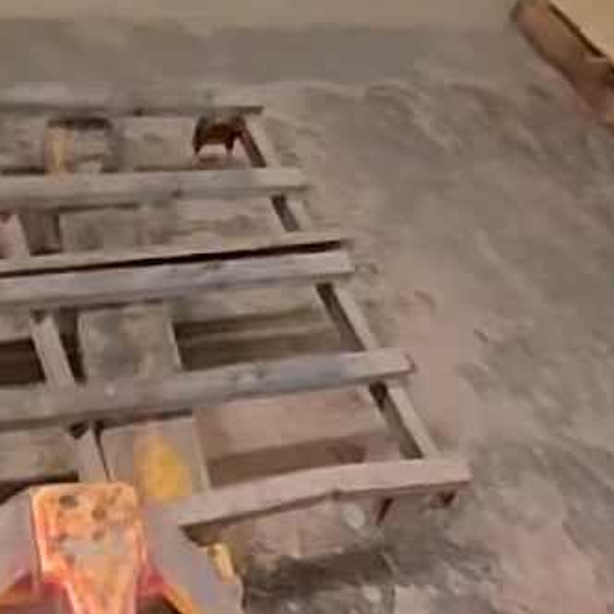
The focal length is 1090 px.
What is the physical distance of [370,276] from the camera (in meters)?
2.142

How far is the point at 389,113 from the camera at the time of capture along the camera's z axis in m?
2.671

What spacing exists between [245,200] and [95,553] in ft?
3.769

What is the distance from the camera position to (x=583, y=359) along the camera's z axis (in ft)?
7.251

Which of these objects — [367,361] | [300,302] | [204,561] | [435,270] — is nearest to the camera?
[204,561]

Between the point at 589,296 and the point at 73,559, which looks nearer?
the point at 73,559

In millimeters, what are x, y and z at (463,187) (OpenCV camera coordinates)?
(348, -260, 2531)

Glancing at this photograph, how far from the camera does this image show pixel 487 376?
214.5 centimetres

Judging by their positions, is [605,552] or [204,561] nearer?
[204,561]

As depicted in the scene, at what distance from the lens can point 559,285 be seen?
242.7 centimetres

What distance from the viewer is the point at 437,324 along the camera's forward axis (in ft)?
7.168

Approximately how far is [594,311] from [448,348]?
0.421 m

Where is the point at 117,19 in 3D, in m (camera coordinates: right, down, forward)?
(-0.468, -0.695, 2.752)

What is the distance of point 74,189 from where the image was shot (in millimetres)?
1882

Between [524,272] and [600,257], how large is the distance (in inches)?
6.53

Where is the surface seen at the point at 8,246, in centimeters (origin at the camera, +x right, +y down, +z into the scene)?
(-50.8, -10.1, 184.9)

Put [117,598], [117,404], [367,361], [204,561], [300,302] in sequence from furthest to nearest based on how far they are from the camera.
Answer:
[300,302] → [367,361] → [117,404] → [204,561] → [117,598]

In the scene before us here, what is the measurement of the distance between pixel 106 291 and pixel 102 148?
1.256ft

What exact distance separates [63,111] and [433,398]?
2.861 feet

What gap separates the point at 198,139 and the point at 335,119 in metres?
0.352

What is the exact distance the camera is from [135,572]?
1.088 meters

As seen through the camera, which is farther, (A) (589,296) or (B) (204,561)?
(A) (589,296)

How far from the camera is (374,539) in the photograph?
1768mm
